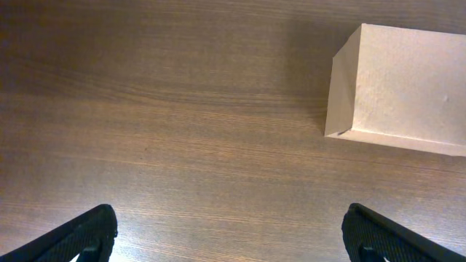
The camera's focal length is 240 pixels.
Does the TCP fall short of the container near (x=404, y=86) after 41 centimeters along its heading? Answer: No.
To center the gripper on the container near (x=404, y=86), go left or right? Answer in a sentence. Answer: The answer is right.
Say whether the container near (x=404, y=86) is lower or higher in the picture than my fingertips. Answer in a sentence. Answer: The container near (x=404, y=86) is higher in the picture.
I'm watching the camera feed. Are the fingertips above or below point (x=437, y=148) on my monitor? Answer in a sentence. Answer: The fingertips appear below point (x=437, y=148) in the image.
